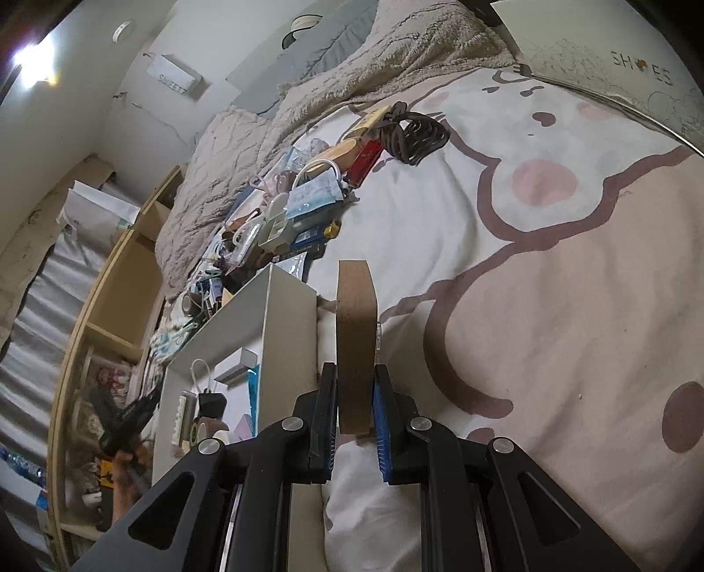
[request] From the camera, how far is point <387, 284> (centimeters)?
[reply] About 19.5cm.
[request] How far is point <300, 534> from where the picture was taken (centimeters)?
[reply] About 11.4cm.
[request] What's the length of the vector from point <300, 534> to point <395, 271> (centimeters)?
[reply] About 18.9cm.
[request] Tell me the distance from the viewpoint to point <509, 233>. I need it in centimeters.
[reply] About 14.1cm.
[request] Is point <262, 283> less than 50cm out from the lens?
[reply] Yes.
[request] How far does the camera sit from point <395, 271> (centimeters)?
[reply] About 19.6cm.
